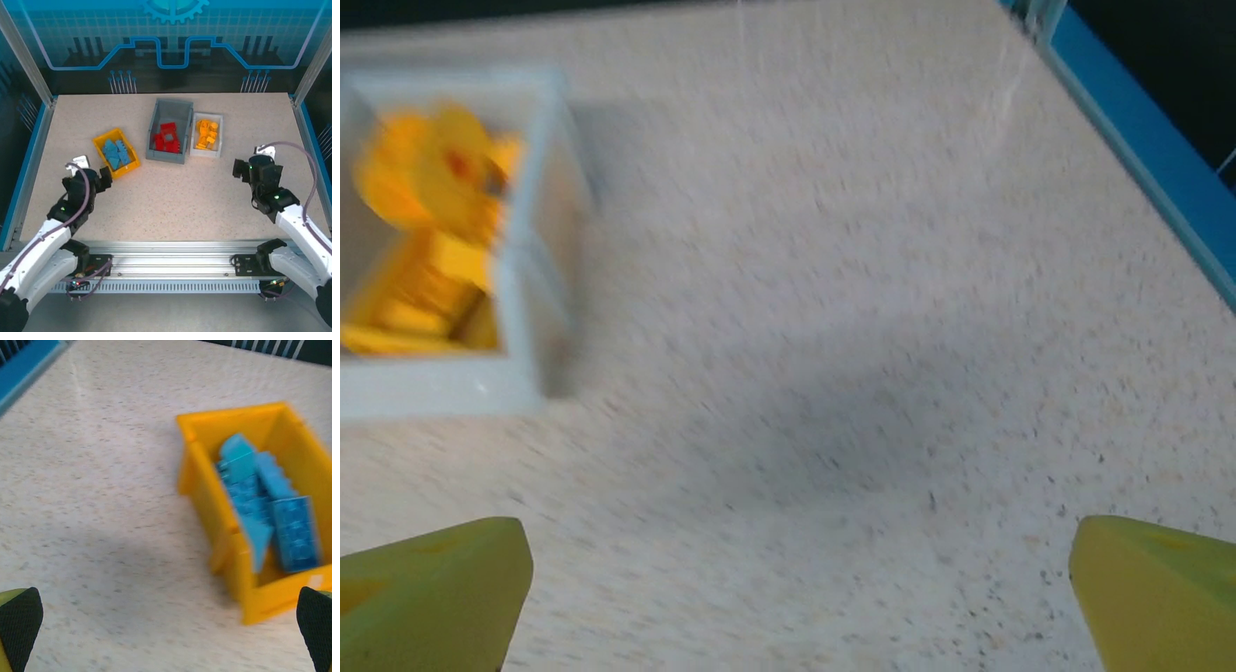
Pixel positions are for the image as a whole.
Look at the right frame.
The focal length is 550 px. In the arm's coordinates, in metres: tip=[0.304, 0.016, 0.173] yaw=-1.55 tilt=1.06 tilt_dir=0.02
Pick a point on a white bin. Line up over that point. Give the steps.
White bin: pixel (538, 252)
Where the gripper would land: (797, 641)
Offset right in the picture ≈ -0.115 m
Offset up in the picture ≈ 0.145 m
Picture right, in the arm's axes = (cos(yaw), sin(yaw)) = (cos(-1.55), sin(-1.55)) = (0.021, -1.000)
Picture up, in the arm's axes = (-sin(yaw), cos(yaw)) = (1.000, 0.021)
Move = offset right * picture right + offset up * picture up = -0.115 * (0.021, -1.000) + 0.145 * (1.000, 0.021) = (0.143, 0.118) m
Target = tip + move = (0.304, 0.016) + (0.143, 0.118) = (0.447, 0.134) m
Distance to move = sqrt(0.143^2 + 0.118^2) = 0.185 m
Lined up before moving (within 0.02 m)? 0.185 >= 0.02, so no
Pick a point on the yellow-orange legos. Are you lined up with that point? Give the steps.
Yellow-orange legos: pixel (418, 288)
Where the gripper would land: (797, 641)
Offset right in the picture ≈ -0.196 m
Offset up in the picture ≈ 0.157 m
Picture right, in the arm's axes = (cos(yaw), sin(yaw)) = (cos(-1.55), sin(-1.55)) = (0.021, -1.000)
Picture up, in the arm's axes = (-sin(yaw), cos(yaw)) = (1.000, 0.021)
Move = offset right * picture right + offset up * picture up = -0.196 * (0.021, -1.000) + 0.157 * (1.000, 0.021) = (0.153, 0.199) m
Target = tip + move = (0.304, 0.016) + (0.153, 0.199) = (0.457, 0.215) m
Distance to move = sqrt(0.153^2 + 0.199^2) = 0.251 m
Lined up (within 0.02 m)? 0.251 >= 0.02, so no
